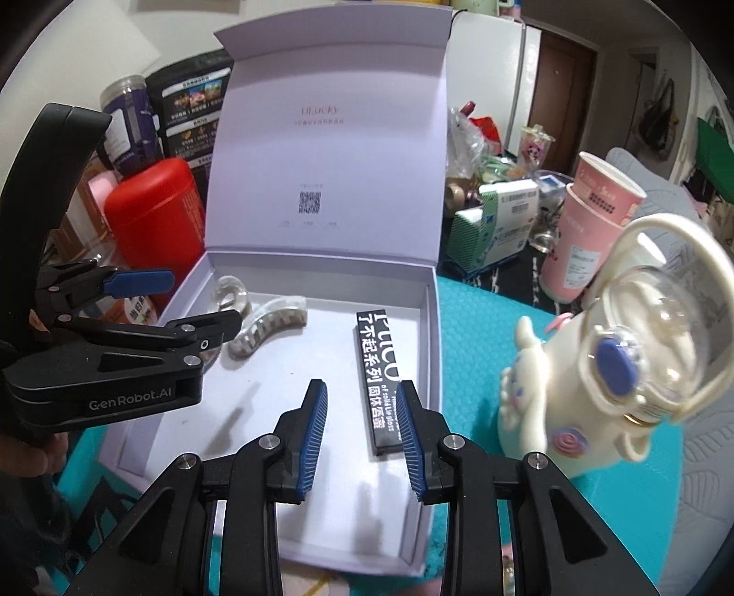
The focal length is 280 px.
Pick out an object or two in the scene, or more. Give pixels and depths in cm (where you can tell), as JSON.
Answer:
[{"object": "cream character figurine", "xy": [610, 367]}, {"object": "pale lilac gift box", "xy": [431, 321]}, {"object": "teal mat", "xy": [477, 349], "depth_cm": 24.0}, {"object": "black lip-gloss carton", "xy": [379, 381], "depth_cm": 19.9}]

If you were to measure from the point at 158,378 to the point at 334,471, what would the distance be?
0.461 ft

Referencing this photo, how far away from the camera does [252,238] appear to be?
0.777 ft

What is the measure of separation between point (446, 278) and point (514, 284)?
10.1 centimetres

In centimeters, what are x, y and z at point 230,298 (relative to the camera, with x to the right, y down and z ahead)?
(-11.5, -1.3, 22.9)

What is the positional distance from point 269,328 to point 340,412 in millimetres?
97

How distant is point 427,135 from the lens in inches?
7.74

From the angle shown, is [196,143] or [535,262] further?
[535,262]

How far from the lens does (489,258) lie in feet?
0.988

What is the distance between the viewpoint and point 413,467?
3.05 inches

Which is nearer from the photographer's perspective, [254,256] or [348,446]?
[348,446]

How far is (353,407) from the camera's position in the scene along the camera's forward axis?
206mm

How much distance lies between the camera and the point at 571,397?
0.104 m

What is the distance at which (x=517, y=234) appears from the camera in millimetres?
298

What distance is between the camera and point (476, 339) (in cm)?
24.6

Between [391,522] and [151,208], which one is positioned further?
[151,208]

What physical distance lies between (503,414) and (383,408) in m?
0.081

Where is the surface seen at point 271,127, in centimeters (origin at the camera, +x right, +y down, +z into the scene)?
(-8.3, -17.0, 20.9)
